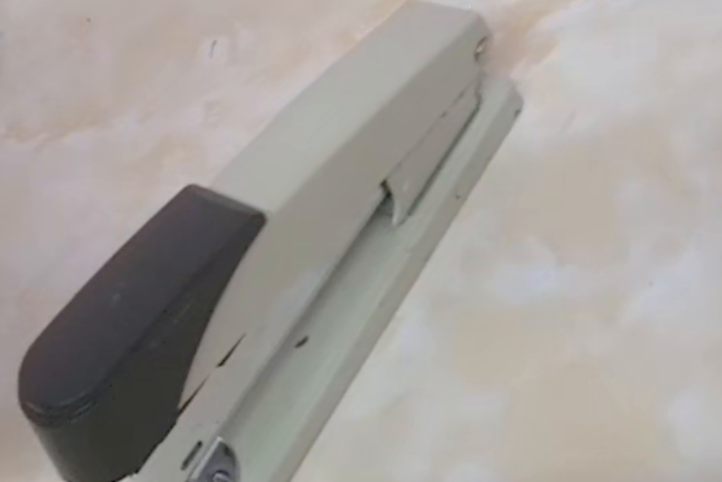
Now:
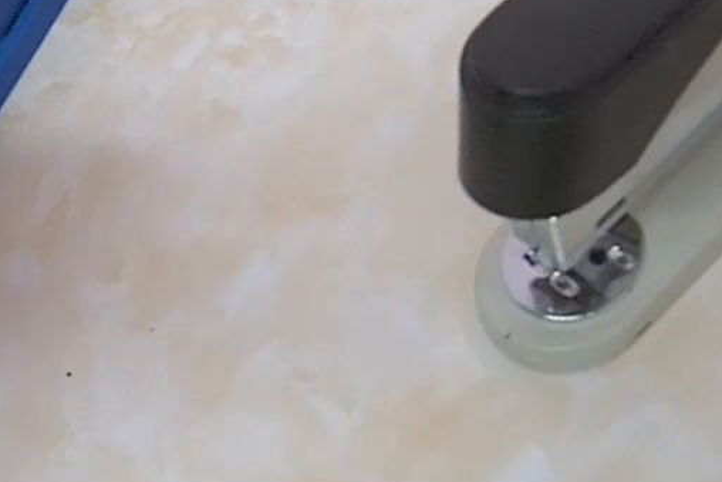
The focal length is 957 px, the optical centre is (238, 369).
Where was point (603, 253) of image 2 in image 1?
[212, 477]
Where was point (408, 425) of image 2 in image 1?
out of view
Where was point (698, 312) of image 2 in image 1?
out of view
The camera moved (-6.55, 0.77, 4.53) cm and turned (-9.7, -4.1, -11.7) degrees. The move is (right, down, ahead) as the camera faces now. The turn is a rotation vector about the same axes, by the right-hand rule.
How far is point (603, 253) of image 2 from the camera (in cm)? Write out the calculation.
In image 1: (212, 477)
Lens distortion: small, but non-square pixels can throw off triangulation
Estimated depth ≈ 19.1 cm
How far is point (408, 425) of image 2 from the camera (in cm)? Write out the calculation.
In image 1: out of view, so can't triangulate
Estimated depth ≈ 20.8 cm
